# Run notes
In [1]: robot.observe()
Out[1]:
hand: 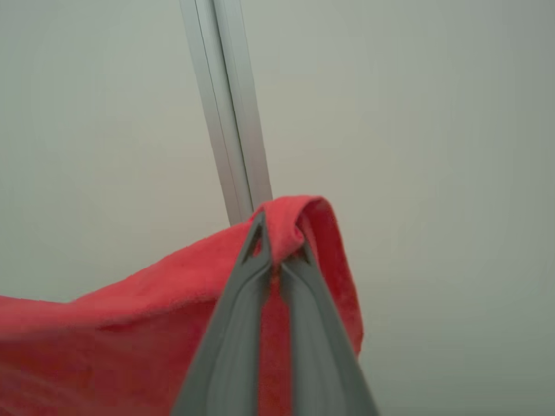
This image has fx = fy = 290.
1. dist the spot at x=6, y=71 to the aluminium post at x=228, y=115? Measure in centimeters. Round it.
34
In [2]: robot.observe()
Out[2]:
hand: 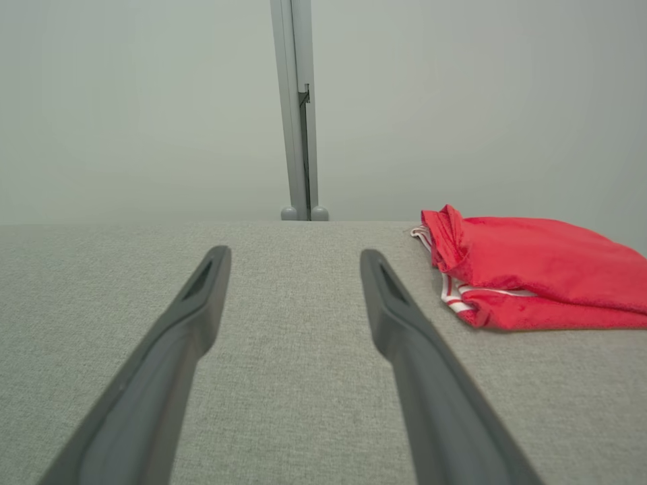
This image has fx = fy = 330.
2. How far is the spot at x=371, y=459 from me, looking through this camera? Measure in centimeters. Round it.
20
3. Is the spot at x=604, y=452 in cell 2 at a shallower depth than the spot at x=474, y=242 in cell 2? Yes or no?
yes
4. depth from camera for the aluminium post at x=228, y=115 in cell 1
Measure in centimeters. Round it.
35
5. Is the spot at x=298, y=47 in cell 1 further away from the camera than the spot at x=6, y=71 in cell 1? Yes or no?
no
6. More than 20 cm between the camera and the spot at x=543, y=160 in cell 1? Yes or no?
yes
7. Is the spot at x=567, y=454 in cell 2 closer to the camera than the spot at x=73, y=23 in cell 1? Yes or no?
yes
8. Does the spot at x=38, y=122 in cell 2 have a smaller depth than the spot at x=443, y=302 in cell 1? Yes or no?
no
